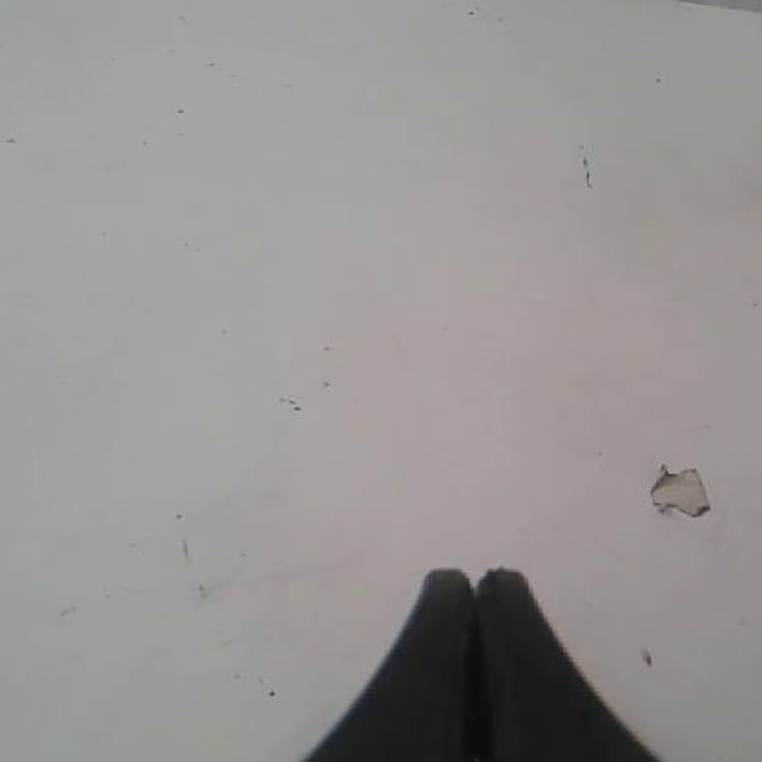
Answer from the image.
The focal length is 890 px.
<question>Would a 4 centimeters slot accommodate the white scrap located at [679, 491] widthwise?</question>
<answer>yep</answer>
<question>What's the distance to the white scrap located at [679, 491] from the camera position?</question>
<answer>315 millimeters</answer>
